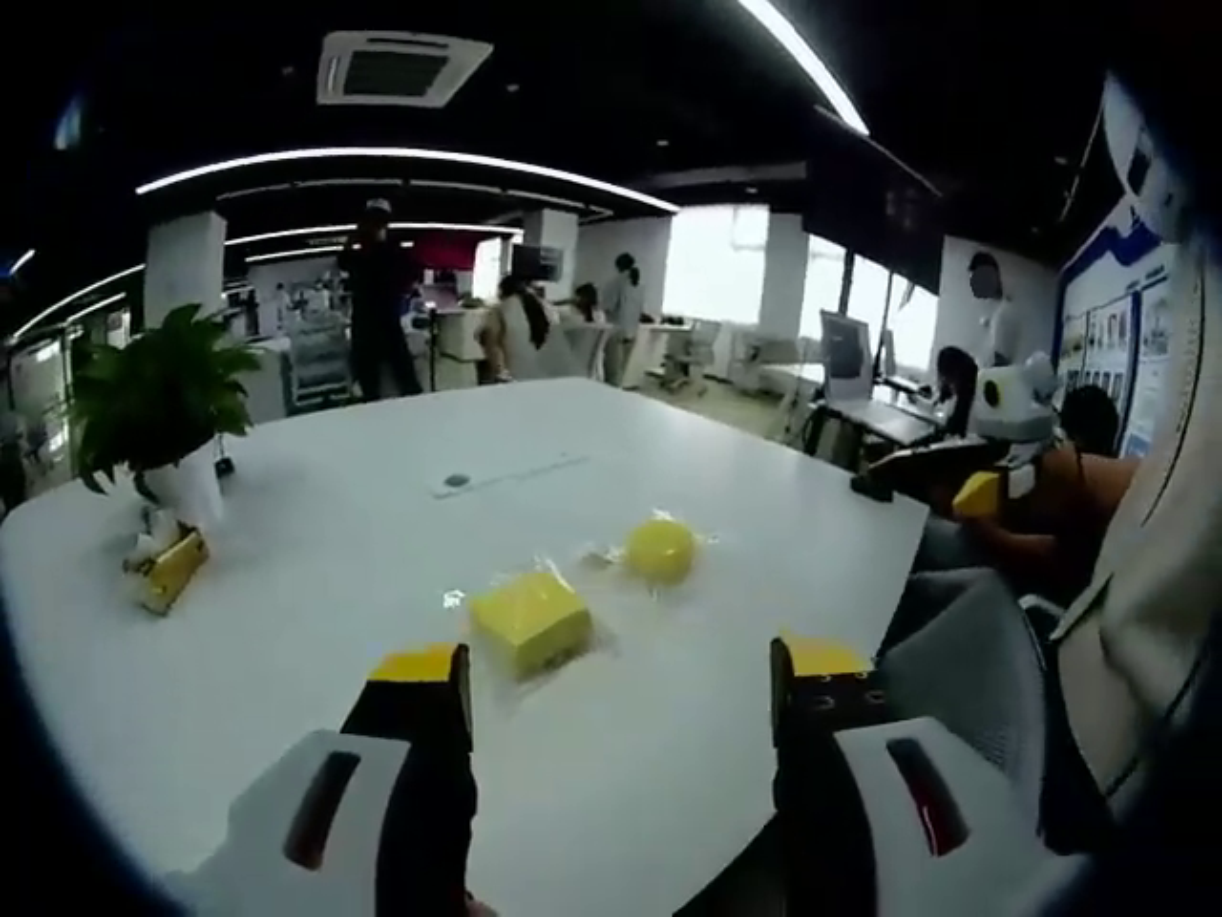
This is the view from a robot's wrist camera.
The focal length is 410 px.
How wide is the round yellow silicone block at (663, 543) where the fingers would close on it?
A) 121 mm
B) 78 mm
B)

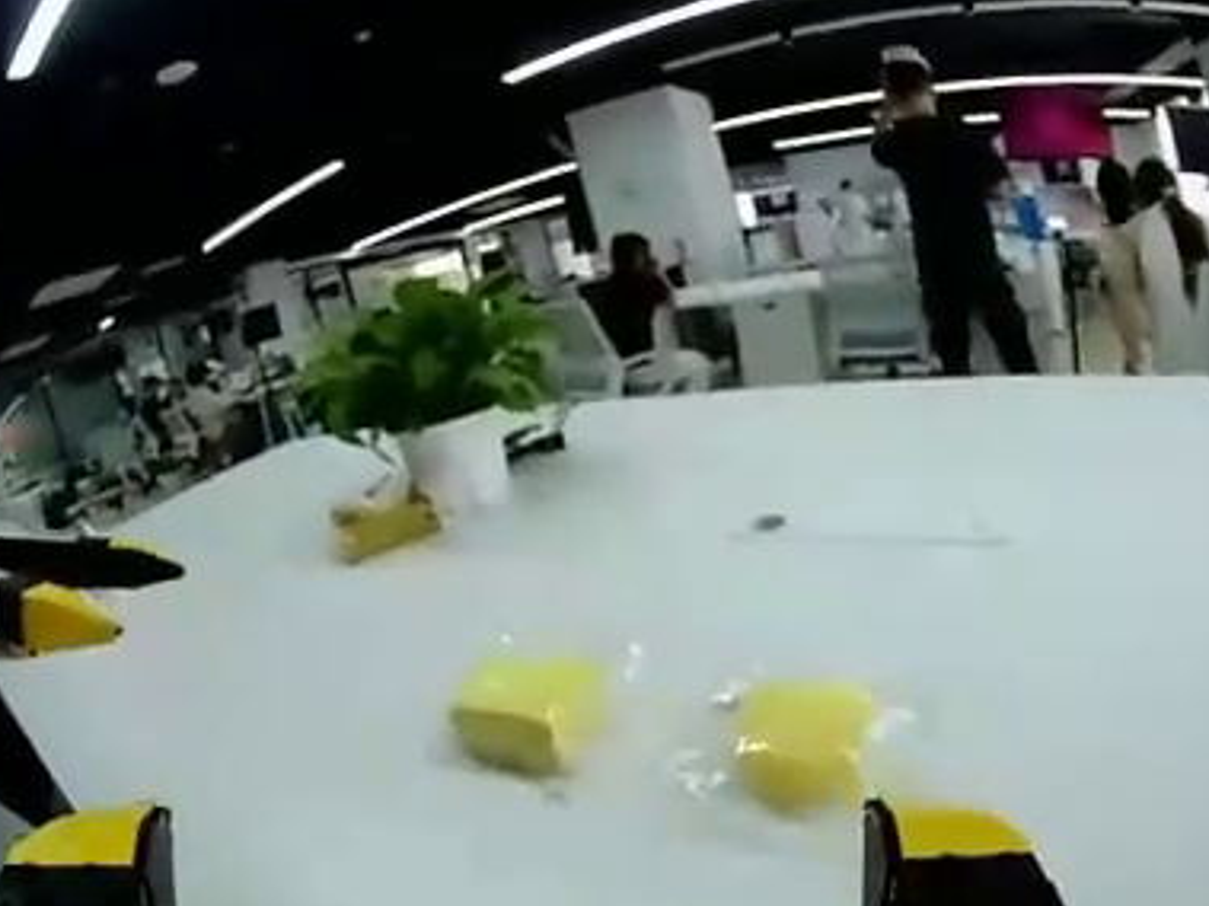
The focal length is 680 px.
How wide is the yellow silicone block at (524, 712) where the fingers would close on it?
A) 58 mm
B) 97 mm
B)

